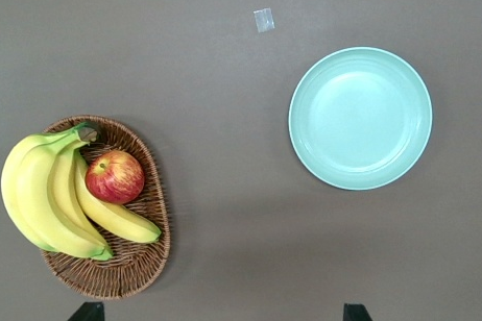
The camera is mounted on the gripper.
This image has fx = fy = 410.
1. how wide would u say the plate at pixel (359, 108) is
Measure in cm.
19.5 cm
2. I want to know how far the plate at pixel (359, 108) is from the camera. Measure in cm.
57.2 cm or so.
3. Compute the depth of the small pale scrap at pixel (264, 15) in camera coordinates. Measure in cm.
56.6 cm or so.
